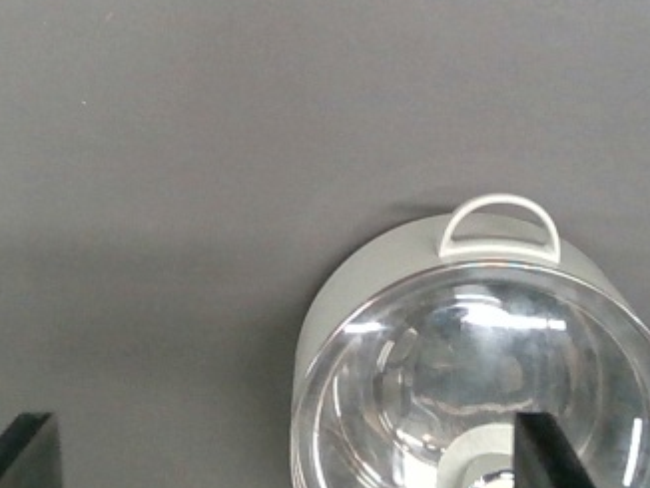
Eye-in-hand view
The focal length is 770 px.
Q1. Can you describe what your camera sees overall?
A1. A pale pot with a shiny lid and a white loop handle sits on a plain grey surface, partly cut off at the lower right. Two dark gripper fingers show along the bottom edge, and the rest of the surface looks mostly empty.

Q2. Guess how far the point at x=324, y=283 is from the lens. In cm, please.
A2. Roughly 58.8cm.

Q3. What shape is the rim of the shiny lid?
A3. Round

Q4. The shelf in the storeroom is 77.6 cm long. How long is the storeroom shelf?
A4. The storeroom shelf is 77.6 cm long.

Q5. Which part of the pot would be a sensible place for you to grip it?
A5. The loop handle on its side

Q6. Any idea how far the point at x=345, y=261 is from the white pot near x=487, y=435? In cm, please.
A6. Roughly 18.5cm.

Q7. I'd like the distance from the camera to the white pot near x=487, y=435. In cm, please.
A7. Roughly 43.8cm.

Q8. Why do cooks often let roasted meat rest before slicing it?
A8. Resting helps the meat keep more of its juices when it is cut.

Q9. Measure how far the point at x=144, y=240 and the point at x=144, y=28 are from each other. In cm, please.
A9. Roughly 15.6cm.

